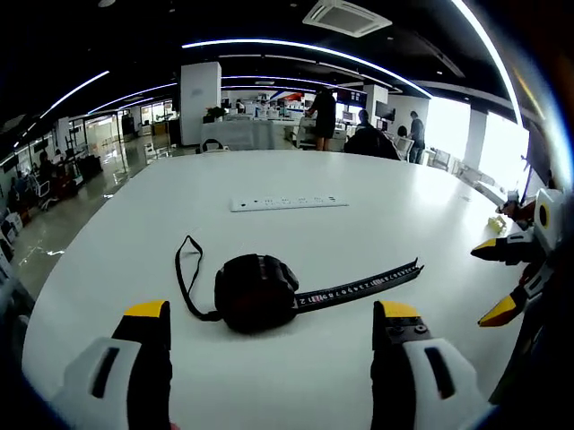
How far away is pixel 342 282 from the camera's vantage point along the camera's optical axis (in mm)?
259

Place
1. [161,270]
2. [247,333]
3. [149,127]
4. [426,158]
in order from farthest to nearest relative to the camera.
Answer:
[149,127]
[426,158]
[161,270]
[247,333]

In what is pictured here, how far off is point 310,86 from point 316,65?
0.92m

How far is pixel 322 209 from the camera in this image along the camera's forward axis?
0.44 meters

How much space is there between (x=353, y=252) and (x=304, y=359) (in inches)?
8.24

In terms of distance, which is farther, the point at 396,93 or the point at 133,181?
the point at 396,93

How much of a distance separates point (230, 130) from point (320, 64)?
201.06 inches

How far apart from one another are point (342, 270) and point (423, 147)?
4.44 m

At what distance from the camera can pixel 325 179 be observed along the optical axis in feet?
2.02

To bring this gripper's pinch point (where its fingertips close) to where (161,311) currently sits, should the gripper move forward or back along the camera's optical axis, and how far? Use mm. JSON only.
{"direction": "back", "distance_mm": 37}

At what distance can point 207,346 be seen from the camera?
0.545 feet

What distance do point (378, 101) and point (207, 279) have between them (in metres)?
4.39

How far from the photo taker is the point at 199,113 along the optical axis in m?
4.19

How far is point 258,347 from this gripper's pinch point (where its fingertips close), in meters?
0.11

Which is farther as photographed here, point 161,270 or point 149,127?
point 149,127

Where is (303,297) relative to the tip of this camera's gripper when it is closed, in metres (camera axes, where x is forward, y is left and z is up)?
(0.113, -0.027, -0.048)

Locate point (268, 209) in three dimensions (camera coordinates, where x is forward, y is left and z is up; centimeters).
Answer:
(42.9, 2.5, 1.6)

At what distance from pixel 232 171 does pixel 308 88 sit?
20.903ft

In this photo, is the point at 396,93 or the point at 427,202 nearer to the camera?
the point at 427,202

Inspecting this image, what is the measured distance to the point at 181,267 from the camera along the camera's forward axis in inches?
10.44

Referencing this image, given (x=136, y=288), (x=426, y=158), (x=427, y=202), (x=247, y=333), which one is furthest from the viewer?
(x=426, y=158)

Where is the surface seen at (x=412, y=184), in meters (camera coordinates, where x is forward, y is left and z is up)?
(0.699, -0.602, 0.146)

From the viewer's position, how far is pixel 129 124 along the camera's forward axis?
4.03m

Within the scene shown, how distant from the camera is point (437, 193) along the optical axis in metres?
0.64

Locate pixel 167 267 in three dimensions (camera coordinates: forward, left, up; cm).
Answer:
(26.0, 18.2, -8.3)

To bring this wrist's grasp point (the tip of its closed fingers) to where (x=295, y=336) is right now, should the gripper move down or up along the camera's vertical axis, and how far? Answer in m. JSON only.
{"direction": "down", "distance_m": 0.082}

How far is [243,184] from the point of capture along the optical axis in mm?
547
